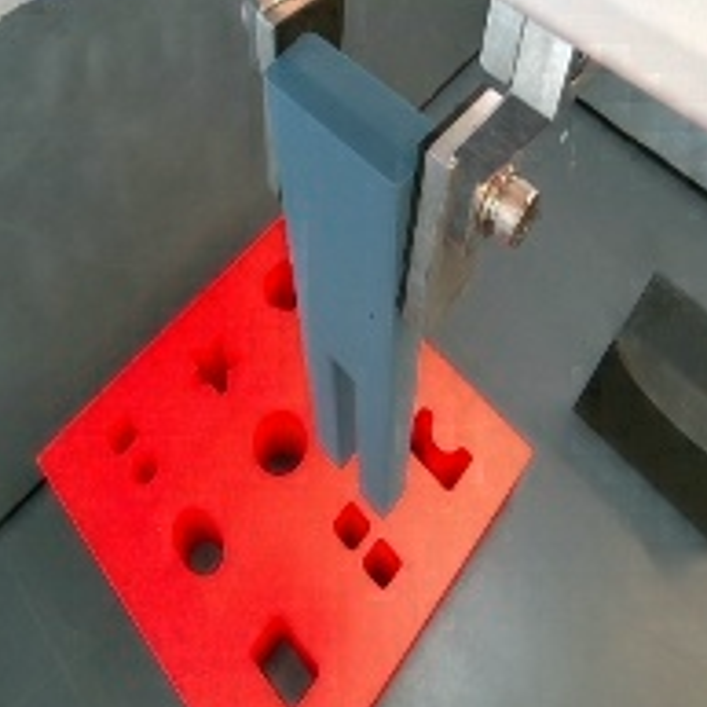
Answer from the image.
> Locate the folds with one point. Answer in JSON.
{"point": null}
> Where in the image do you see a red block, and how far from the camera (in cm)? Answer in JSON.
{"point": [236, 565], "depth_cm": 34}
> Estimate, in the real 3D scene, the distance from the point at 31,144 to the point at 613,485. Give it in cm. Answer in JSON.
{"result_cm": 44}
